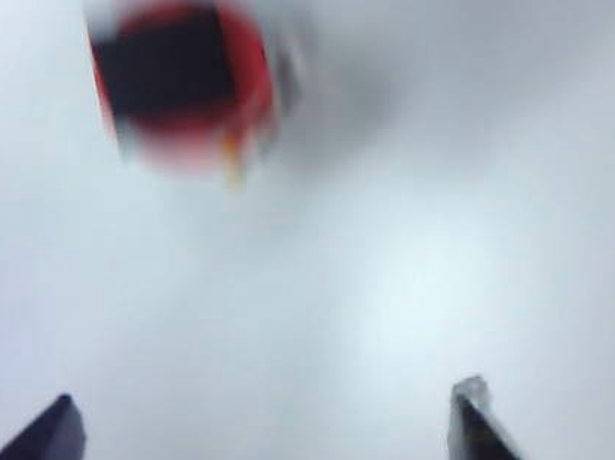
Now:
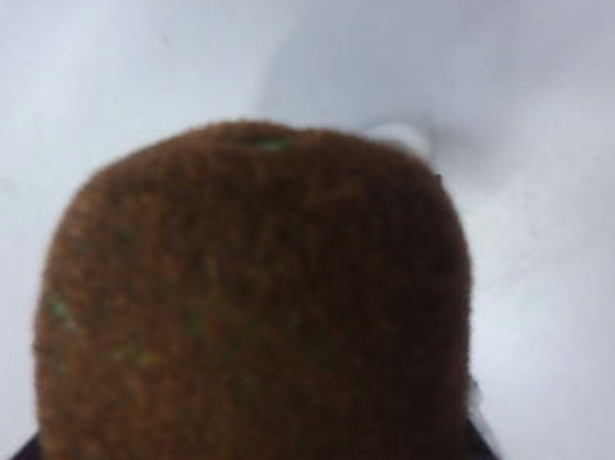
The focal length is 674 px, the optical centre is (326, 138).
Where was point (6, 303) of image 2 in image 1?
out of view
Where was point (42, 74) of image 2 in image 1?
out of view
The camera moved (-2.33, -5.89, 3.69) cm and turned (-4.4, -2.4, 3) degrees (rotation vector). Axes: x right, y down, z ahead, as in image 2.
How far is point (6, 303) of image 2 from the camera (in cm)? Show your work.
Same point in image 1: out of view, so can't triangulate
Depth ≈ 22.4 cm
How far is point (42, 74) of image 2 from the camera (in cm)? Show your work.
Same point in image 1: out of view, so can't triangulate
Depth ≈ 20.4 cm
